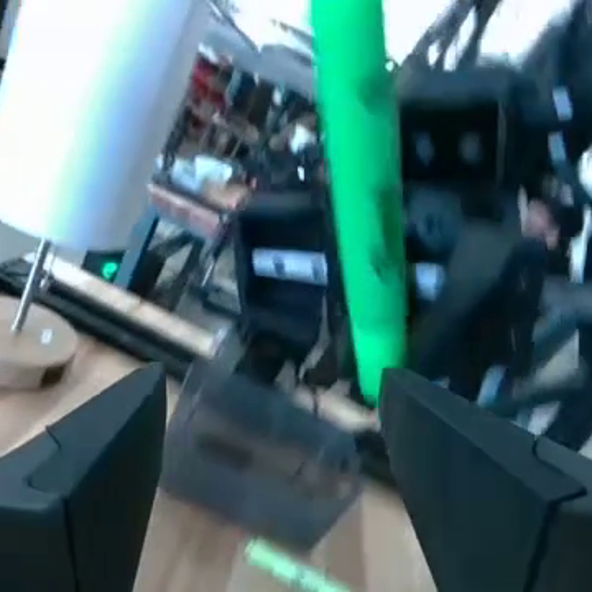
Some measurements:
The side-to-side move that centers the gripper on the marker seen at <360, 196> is 24 mm right.
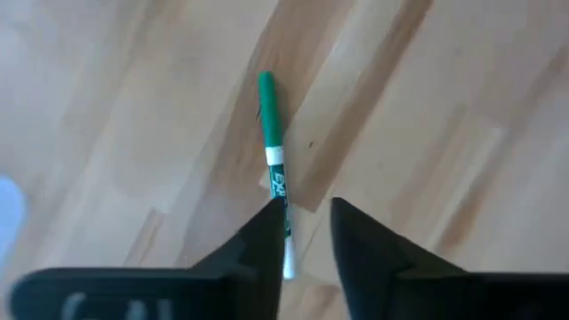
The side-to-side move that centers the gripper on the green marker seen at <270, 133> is 21 mm left.
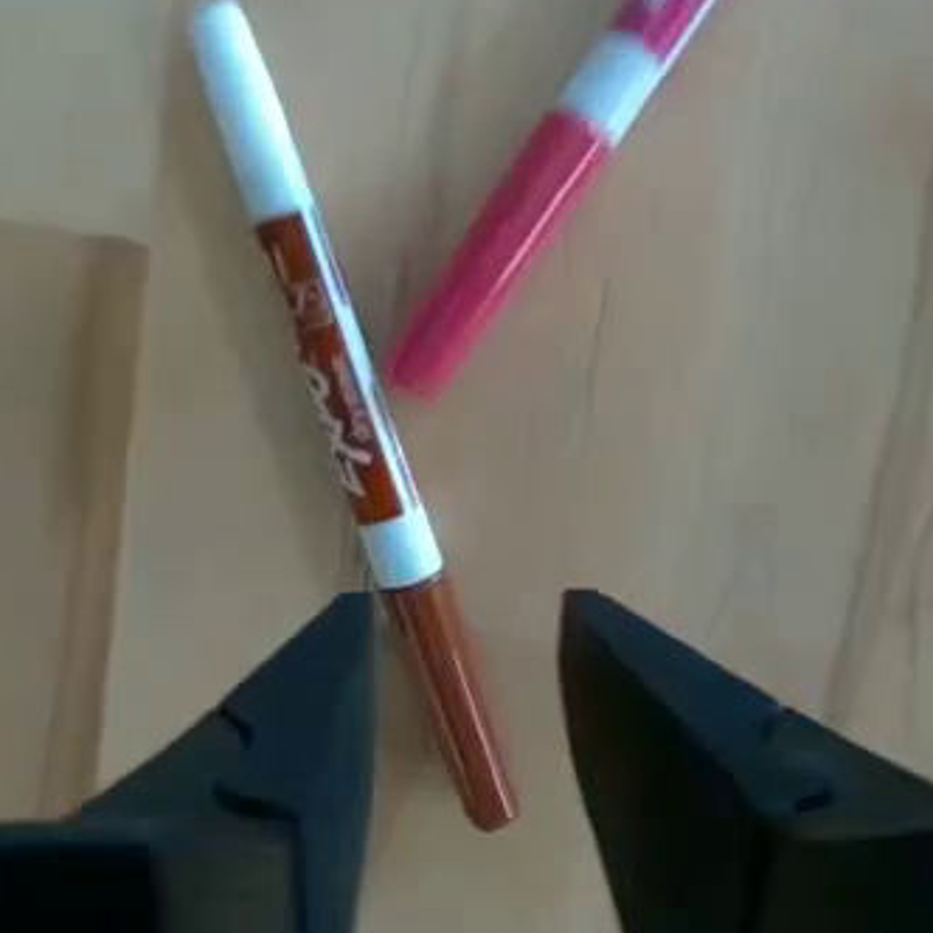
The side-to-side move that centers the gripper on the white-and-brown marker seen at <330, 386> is 20 mm left.
